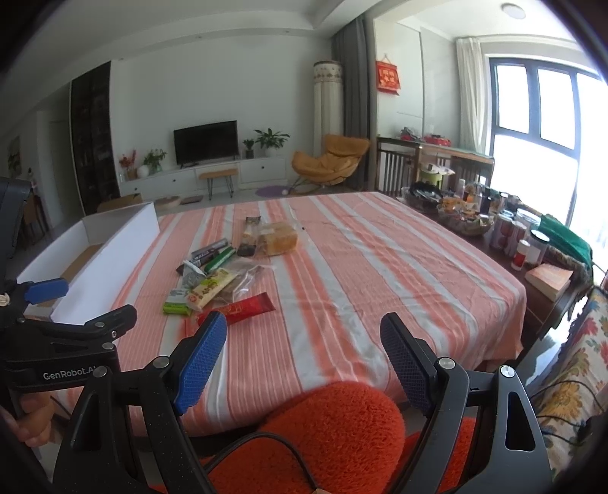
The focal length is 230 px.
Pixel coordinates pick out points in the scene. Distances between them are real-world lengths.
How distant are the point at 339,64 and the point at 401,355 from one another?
324.6 cm

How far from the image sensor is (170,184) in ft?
8.64

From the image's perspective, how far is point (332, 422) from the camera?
15.6cm

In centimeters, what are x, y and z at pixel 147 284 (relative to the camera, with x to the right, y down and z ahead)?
(-31.4, 6.8, 40.2)

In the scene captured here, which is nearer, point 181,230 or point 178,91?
point 181,230

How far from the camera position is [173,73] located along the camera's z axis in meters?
2.13

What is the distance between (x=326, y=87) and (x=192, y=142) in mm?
1860

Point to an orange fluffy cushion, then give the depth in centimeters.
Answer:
(342,429), 14.9 centimeters

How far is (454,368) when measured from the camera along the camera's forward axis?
0.210 ft

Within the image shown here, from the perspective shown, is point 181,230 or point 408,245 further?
point 181,230

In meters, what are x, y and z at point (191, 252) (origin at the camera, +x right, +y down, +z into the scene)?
(-0.260, 0.004, 0.515)

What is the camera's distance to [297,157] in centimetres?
231.8

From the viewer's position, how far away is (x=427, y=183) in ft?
3.25

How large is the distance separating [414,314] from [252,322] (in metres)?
0.25

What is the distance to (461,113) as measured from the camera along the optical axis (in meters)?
2.28

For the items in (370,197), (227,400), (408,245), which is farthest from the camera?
(370,197)

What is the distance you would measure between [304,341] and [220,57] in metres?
3.49

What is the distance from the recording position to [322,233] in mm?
585
